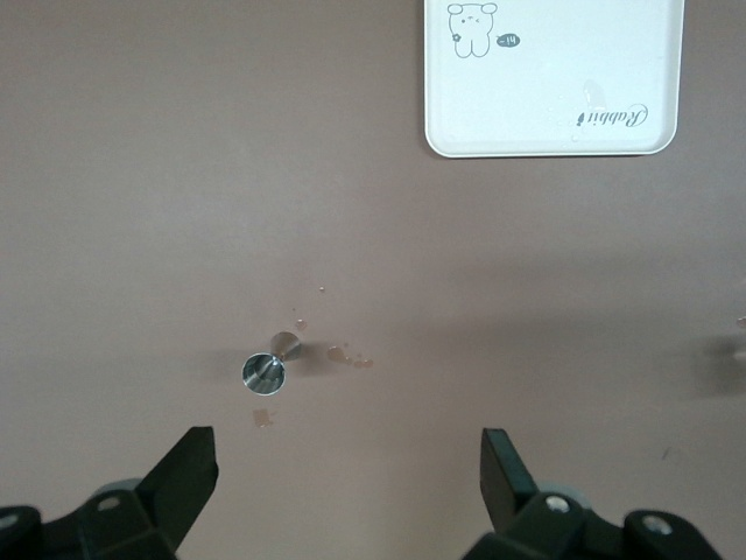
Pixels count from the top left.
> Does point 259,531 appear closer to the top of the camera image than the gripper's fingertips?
No.
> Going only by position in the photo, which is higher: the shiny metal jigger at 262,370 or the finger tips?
The shiny metal jigger at 262,370.
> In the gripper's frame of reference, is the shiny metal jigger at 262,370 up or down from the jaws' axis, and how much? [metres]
0.06 metres down.
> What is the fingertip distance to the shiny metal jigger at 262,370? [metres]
Approx. 0.36 metres.
